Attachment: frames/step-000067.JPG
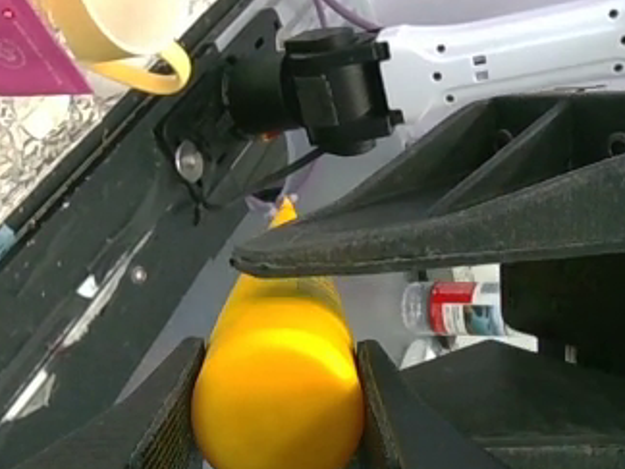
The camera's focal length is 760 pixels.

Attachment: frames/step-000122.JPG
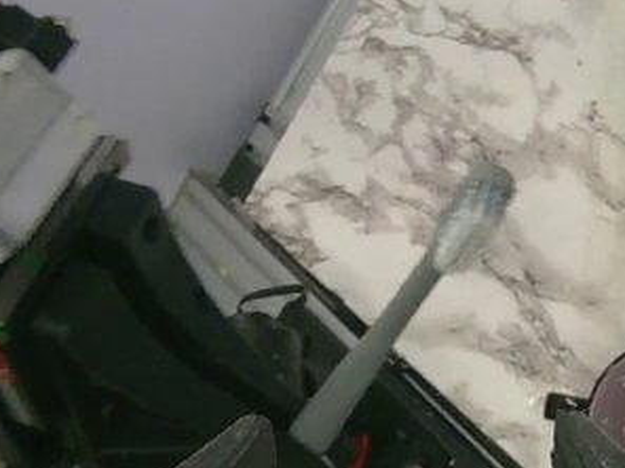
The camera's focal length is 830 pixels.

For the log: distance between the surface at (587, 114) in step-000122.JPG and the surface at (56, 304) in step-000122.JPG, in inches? 16.4
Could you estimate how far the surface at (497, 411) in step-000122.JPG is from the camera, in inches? 20.9
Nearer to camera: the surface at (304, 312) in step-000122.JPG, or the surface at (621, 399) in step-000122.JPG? surface at (621, 399) in step-000122.JPG
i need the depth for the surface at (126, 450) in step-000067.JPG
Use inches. 3.4
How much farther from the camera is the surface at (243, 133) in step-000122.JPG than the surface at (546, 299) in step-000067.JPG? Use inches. 24.5
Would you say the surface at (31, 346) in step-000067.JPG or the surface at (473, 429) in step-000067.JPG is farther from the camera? surface at (31, 346) in step-000067.JPG
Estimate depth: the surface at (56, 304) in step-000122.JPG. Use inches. 8.5
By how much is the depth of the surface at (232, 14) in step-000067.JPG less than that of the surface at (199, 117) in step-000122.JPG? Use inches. 5.3
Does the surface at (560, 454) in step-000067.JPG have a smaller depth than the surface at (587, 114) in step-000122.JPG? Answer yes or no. Yes
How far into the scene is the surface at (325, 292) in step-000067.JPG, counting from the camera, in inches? 6.1
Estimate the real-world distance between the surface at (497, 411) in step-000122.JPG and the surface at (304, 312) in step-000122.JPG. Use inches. 7.3
